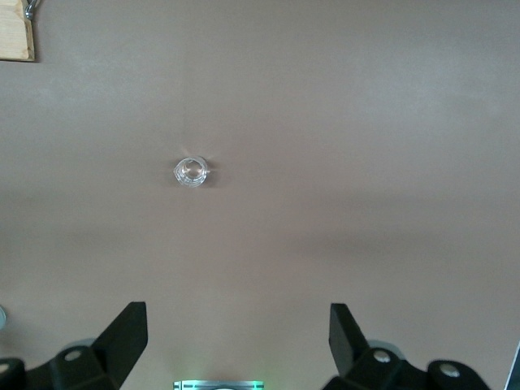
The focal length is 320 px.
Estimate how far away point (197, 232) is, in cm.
59.7
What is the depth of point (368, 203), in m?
0.60
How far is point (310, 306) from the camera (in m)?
0.65
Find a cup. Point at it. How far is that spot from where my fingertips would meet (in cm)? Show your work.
Where the fingertips would meet: at (241, 311), depth ≈ 16.4 cm
Cup: at (191, 172), depth ≈ 56.9 cm
Forward = object depth − fingertip depth = 56.9 − 16.4 = 40.5 cm
Right of the fingertips ≈ -11.7 cm
Down from the fingertips ≈ -10.3 cm
Distance = √(forward² + right² + down²) = √(40.5² + (-11.7)² + (-10.3)²) = 43.4 cm
